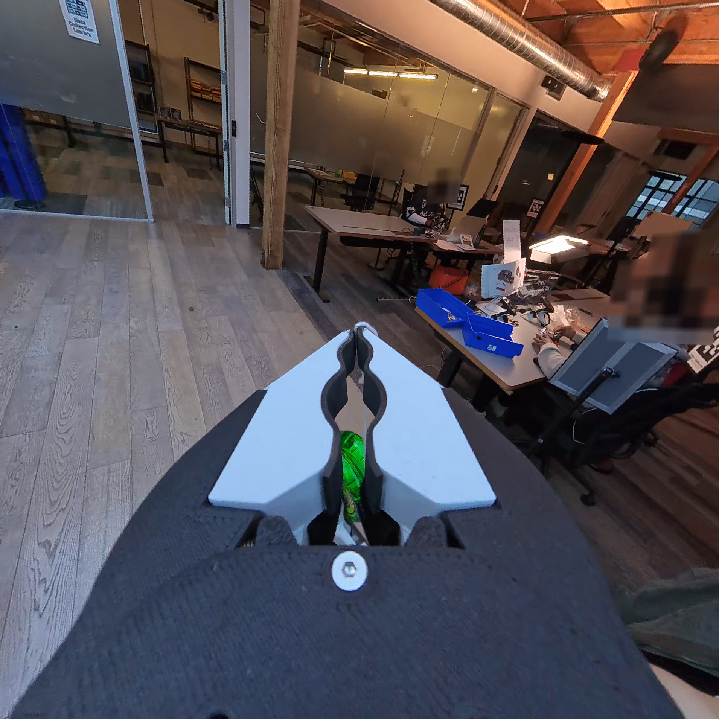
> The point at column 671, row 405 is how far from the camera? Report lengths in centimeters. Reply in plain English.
In this image, the depth of the point at column 671, row 405 is roughly 125.3 centimeters.
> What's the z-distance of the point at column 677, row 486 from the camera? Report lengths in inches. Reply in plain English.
The point at column 677, row 486 lies at roughly 85.3 inches from the camera.
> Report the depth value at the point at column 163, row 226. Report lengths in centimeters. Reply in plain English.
From where the picture was taken, the point at column 163, row 226 is about 367.4 centimeters away.
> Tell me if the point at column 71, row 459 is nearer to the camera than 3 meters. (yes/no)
yes
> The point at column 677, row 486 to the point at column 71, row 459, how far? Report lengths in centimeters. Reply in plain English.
Straight-line distance, the point at column 677, row 486 to the point at column 71, row 459: 368.4 centimeters.
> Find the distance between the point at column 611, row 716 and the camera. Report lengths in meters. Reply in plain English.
Relative to the camera, the point at column 611, row 716 sits at a depth of 0.037 meters.
